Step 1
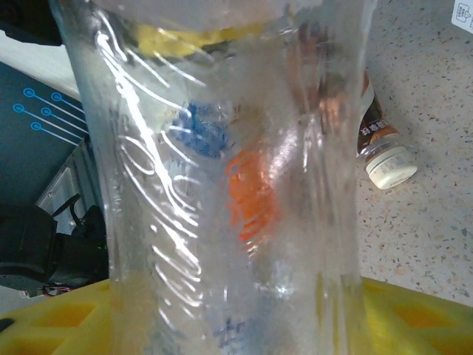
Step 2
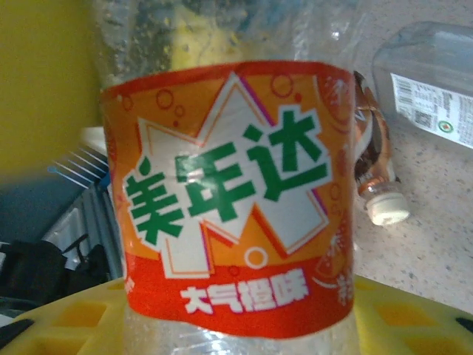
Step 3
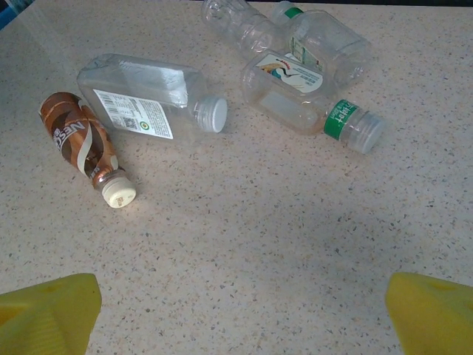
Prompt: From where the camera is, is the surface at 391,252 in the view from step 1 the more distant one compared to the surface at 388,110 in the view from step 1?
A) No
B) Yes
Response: A

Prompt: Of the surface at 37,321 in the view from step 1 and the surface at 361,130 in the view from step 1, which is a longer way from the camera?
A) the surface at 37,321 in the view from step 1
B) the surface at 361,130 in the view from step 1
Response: B

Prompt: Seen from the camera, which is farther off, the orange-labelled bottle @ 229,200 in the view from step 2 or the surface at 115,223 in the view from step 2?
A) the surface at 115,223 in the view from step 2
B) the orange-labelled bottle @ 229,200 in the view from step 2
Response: A

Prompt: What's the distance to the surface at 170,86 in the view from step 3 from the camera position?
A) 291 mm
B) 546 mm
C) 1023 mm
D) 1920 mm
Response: A

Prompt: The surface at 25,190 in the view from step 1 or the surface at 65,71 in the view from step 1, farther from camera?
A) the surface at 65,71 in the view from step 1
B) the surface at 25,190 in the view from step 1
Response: B

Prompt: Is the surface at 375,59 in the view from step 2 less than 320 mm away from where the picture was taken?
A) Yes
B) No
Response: A

